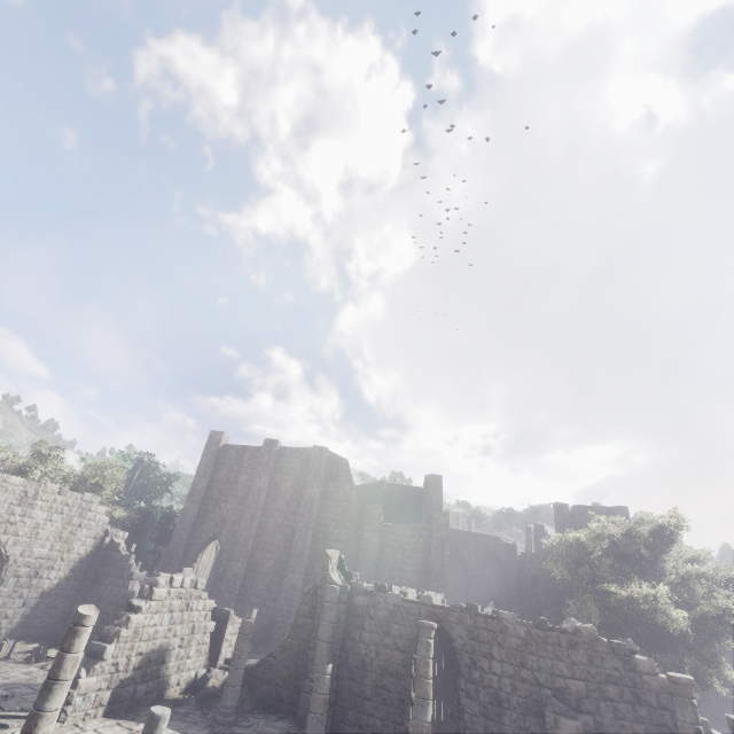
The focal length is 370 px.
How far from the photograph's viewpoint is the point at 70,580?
64.4 ft

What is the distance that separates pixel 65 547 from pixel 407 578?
67.5 ft

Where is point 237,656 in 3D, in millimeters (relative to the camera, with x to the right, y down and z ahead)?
(-4776, 10720, 13586)

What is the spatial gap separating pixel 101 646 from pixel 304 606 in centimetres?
740

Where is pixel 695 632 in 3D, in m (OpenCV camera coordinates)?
(14.69, 11.87, 16.41)

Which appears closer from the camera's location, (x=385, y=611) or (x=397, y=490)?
(x=385, y=611)

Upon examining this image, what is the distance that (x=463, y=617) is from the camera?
14.2m

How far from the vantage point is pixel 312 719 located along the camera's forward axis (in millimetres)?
11898

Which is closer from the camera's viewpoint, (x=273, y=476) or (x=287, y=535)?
(x=287, y=535)

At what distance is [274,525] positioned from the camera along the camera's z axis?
92.0 ft

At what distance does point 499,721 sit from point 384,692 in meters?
4.05

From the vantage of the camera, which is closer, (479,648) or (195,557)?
(479,648)

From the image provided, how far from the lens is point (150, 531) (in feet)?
91.8

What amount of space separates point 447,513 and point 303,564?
11165 millimetres

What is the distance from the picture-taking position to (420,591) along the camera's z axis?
20.5m

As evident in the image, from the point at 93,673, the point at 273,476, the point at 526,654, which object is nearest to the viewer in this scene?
the point at 93,673

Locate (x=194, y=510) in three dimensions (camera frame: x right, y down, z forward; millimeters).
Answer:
(-13441, 11208, 28578)

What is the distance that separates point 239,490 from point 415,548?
571 inches

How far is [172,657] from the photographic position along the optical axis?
560 inches

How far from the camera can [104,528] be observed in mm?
21469

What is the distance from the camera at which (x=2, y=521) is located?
674 inches

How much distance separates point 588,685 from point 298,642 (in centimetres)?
1083

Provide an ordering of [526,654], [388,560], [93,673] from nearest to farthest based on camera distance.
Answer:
[93,673] → [526,654] → [388,560]
